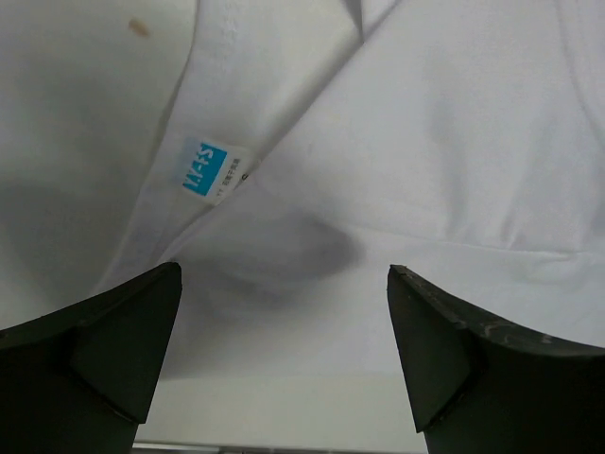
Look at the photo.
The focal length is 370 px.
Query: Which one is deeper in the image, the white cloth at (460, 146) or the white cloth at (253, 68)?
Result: The white cloth at (460, 146).
